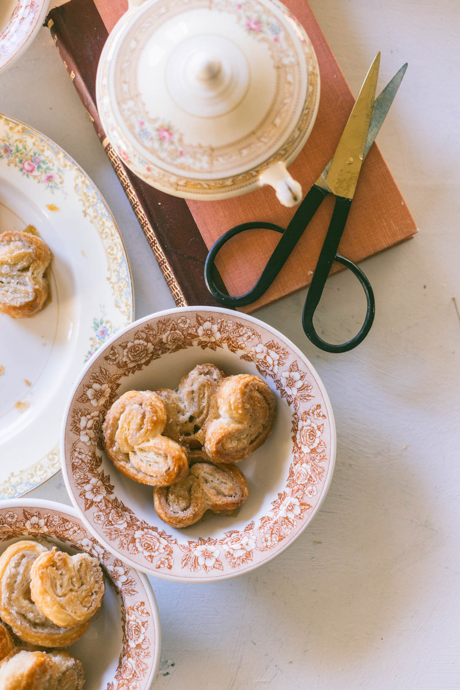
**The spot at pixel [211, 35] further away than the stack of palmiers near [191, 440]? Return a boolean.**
false

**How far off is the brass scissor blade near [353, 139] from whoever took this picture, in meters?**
0.433 m

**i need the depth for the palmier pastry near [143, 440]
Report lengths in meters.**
0.412 m

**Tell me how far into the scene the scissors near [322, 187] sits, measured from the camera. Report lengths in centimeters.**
43.9 cm

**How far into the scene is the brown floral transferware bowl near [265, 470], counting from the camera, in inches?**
17.3 in

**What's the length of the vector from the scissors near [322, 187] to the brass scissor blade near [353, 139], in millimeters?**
33 mm

